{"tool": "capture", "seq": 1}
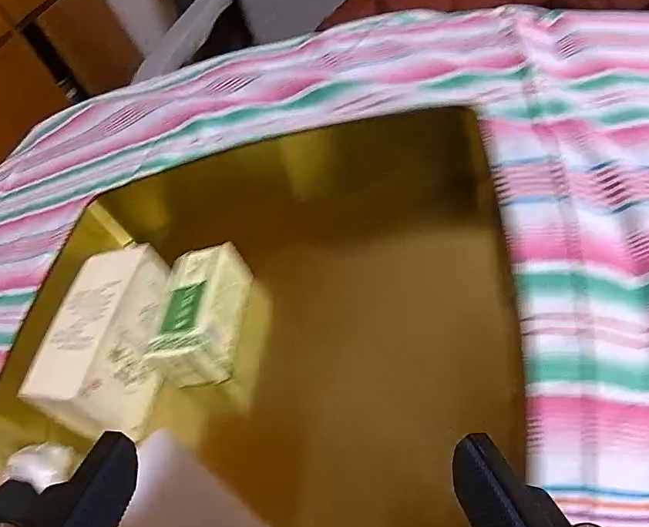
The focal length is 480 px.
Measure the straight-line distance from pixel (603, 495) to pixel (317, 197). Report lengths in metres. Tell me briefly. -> About 0.224 m apart.
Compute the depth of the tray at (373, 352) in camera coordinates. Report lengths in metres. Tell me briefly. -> Around 0.214 m.
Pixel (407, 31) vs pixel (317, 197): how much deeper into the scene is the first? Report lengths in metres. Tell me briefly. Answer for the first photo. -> Looks like 0.108 m.
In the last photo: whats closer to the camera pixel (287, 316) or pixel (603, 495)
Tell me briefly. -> It looks like pixel (603, 495) is nearer.
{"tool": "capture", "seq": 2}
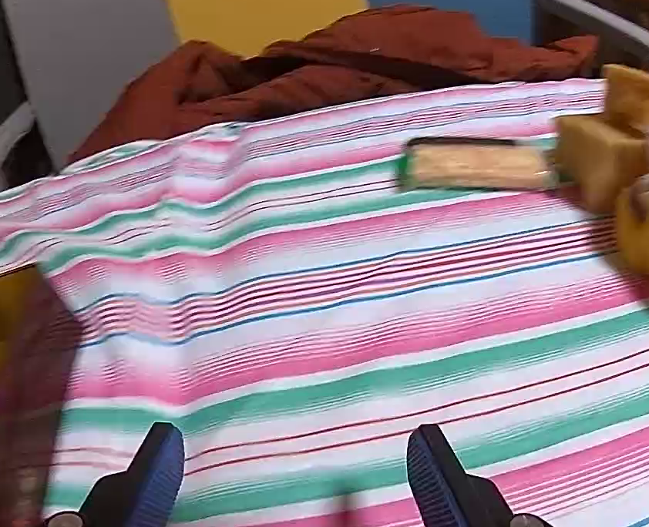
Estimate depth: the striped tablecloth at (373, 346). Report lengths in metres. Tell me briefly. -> Depth: 0.219 m.
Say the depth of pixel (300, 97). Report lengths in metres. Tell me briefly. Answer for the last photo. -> It's roughly 0.513 m from the lens.
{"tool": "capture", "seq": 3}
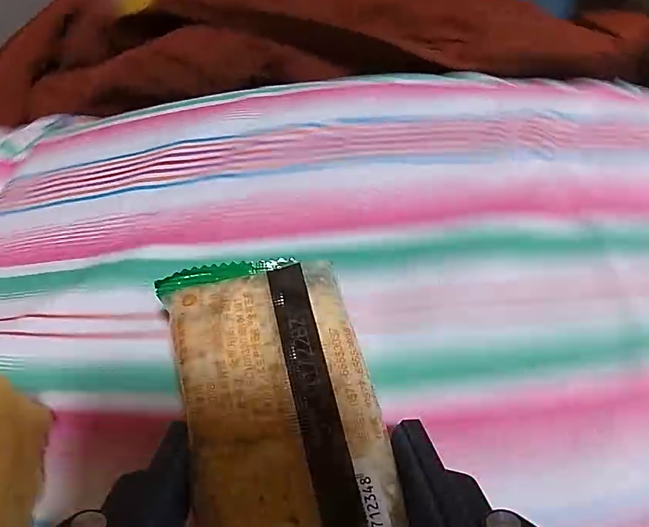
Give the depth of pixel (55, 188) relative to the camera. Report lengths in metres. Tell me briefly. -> It's about 0.221 m away.
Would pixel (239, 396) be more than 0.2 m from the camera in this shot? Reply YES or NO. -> NO
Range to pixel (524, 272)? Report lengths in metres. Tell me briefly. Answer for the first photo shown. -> I'd estimate 0.210 m.
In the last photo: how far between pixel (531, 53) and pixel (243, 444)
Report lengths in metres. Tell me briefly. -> About 0.331 m.
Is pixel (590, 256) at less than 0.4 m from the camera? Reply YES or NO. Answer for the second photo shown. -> YES
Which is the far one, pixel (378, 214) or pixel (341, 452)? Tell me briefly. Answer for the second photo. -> Pixel (378, 214) sits farther back.
